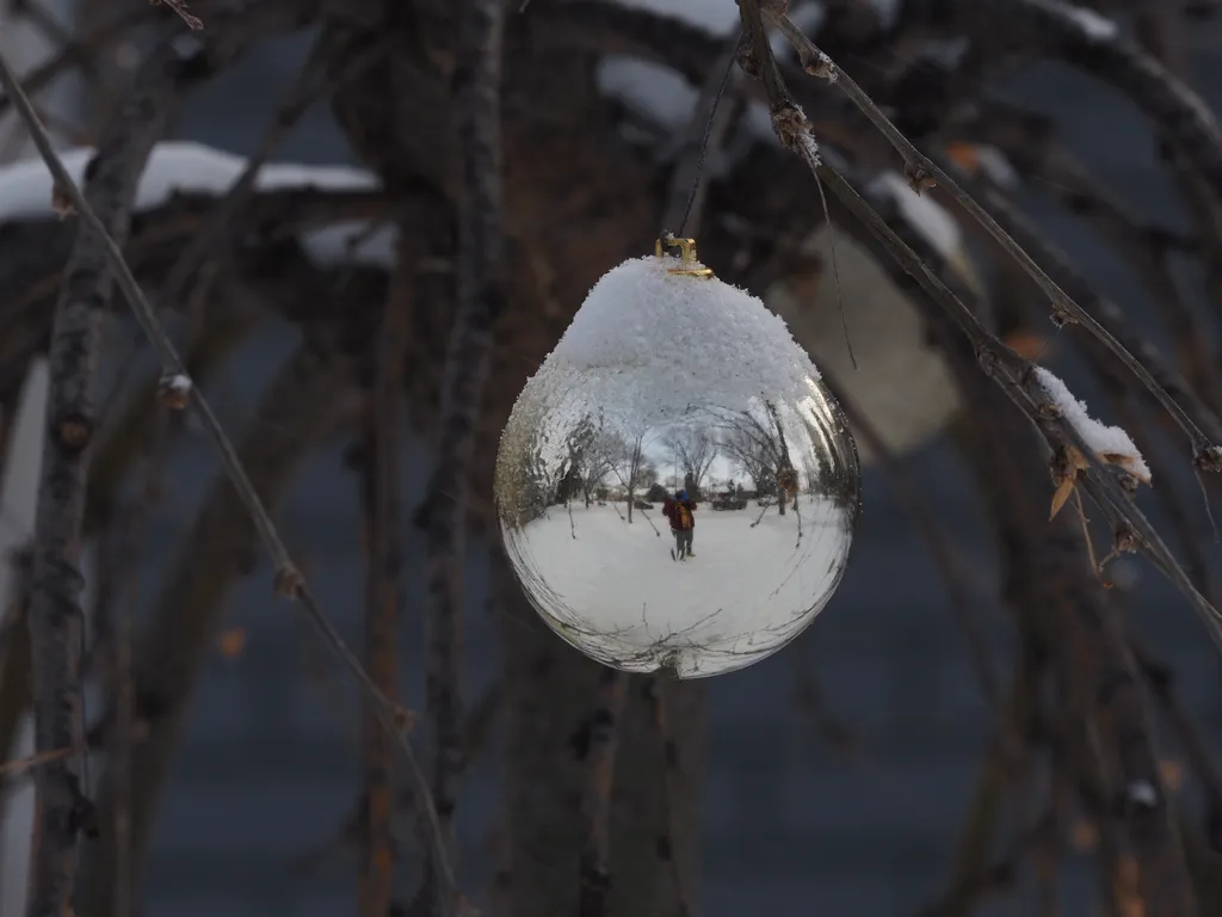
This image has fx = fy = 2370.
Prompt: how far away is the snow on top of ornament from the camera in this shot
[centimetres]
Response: 45.0 cm from the camera.

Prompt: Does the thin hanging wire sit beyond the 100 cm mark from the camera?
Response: No.

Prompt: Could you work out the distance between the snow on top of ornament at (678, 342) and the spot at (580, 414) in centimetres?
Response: Close to 2.3 cm.

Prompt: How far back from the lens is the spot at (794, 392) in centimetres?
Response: Close to 45.4 cm.

